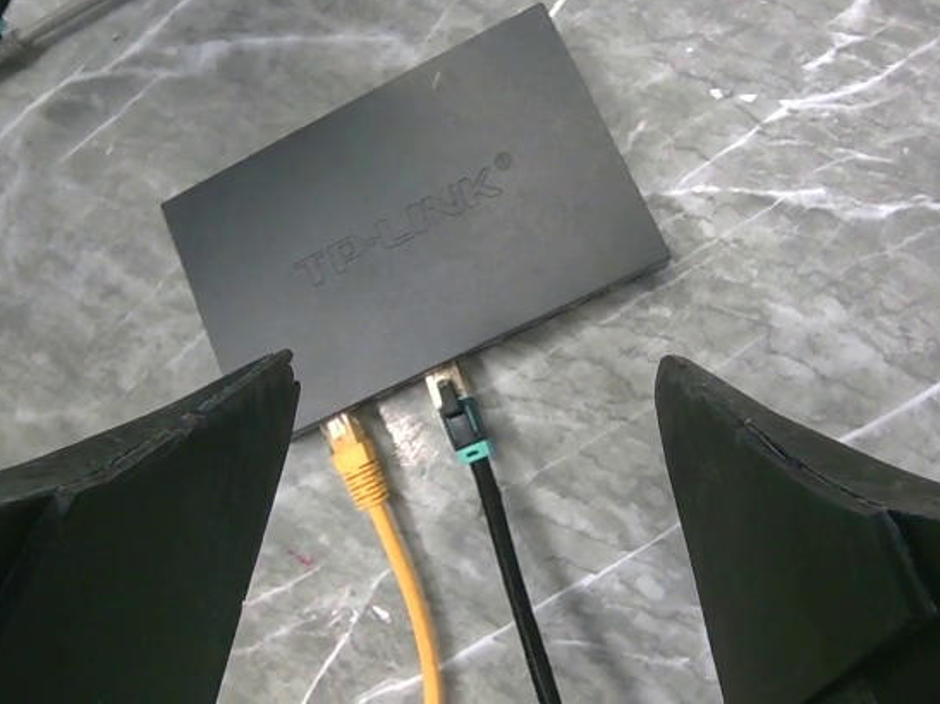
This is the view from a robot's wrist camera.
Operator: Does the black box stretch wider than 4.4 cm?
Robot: yep
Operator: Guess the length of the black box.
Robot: approx. 15.7 cm
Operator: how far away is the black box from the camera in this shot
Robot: approx. 23.2 cm
